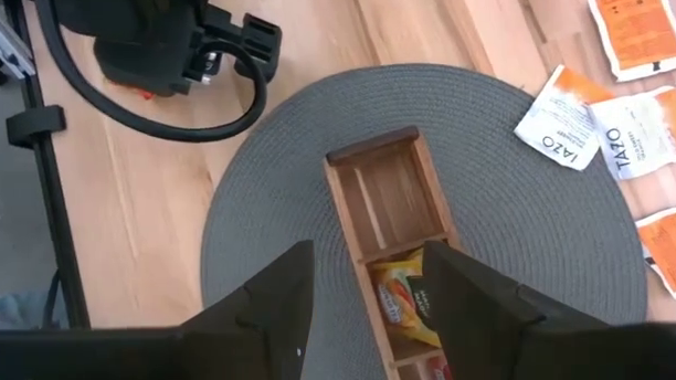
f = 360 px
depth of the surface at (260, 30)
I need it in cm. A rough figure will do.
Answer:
29 cm
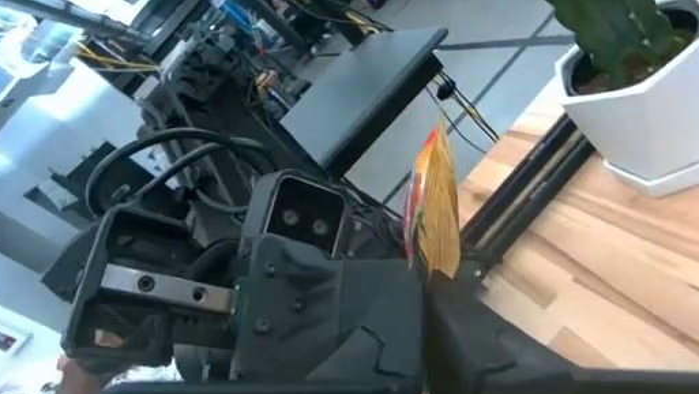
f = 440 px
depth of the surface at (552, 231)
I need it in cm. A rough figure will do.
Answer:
50 cm
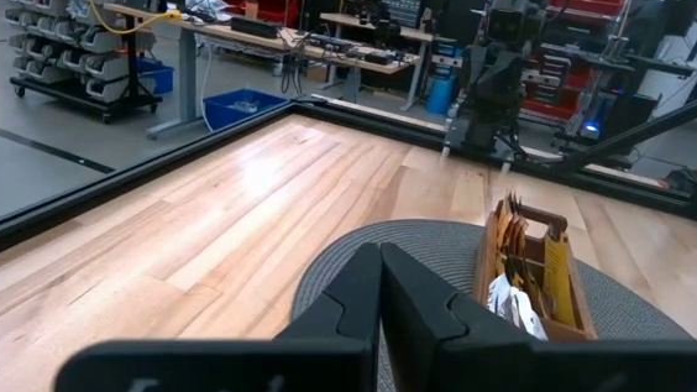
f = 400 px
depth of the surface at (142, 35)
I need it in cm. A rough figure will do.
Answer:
282 cm
